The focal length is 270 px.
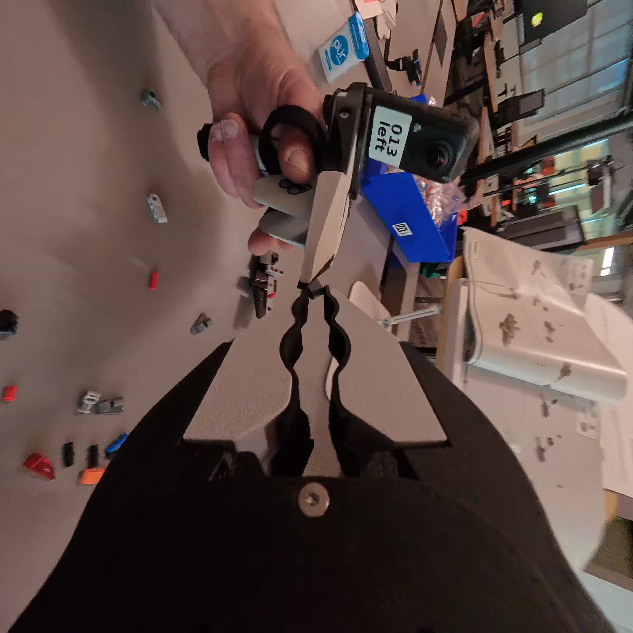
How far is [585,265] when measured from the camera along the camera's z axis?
0.41 metres

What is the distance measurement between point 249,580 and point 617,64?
8674 mm

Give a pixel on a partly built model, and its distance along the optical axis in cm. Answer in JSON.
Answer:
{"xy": [264, 287], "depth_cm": 31.1}

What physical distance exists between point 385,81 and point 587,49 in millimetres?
7917

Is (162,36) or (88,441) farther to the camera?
(162,36)

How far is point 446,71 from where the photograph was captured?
1.09 meters

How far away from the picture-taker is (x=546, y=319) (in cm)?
37.8

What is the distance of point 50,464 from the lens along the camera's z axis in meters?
0.18

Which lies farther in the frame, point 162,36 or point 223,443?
point 162,36

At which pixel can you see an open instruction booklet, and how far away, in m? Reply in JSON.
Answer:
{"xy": [531, 324], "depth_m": 0.364}

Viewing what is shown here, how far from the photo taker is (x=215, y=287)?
0.29 meters

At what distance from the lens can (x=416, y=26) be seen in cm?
82.9

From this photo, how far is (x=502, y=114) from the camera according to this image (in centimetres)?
432.9

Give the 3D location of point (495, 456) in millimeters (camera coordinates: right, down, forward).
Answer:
(41, 32, 60)

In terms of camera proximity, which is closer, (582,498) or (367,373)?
(367,373)

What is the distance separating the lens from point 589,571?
3793mm

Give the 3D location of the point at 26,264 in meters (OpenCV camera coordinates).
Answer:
(-0.200, -0.036, 0.183)

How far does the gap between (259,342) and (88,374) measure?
7.67 inches

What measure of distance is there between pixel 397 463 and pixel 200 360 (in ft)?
0.83
